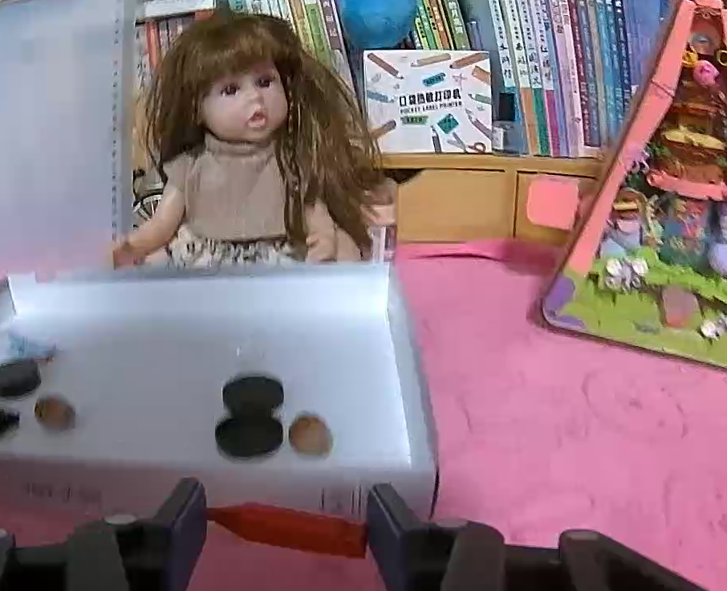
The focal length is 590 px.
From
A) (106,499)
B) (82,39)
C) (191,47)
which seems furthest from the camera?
(82,39)

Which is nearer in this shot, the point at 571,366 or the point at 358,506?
the point at 358,506

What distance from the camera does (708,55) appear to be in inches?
12.15

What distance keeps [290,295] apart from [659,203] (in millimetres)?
266

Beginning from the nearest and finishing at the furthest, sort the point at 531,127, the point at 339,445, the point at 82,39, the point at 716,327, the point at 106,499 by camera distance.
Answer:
the point at 106,499, the point at 339,445, the point at 716,327, the point at 82,39, the point at 531,127

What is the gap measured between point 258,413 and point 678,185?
0.30 meters

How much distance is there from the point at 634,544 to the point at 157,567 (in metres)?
0.21

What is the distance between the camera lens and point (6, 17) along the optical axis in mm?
450

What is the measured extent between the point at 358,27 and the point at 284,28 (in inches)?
4.16

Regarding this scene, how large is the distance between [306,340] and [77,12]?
0.37 metres

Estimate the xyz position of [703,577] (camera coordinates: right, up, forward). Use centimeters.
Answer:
(14.7, -11.1, 20.0)

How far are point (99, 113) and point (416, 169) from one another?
11.39 inches

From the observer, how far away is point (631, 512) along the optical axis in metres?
0.24

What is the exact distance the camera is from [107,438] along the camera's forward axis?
0.921 ft

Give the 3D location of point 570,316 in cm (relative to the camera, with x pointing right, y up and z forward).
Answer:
(14.5, -1.3, 40.2)

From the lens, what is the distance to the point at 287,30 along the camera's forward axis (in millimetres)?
430

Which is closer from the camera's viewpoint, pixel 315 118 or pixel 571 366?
pixel 571 366

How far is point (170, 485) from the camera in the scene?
8.48 inches

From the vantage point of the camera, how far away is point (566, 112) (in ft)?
1.83

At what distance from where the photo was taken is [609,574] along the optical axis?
0.255ft

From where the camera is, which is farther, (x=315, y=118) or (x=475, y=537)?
(x=315, y=118)

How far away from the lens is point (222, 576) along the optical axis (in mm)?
205

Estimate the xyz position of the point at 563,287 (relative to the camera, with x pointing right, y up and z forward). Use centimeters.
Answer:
(13.8, 0.8, 39.6)
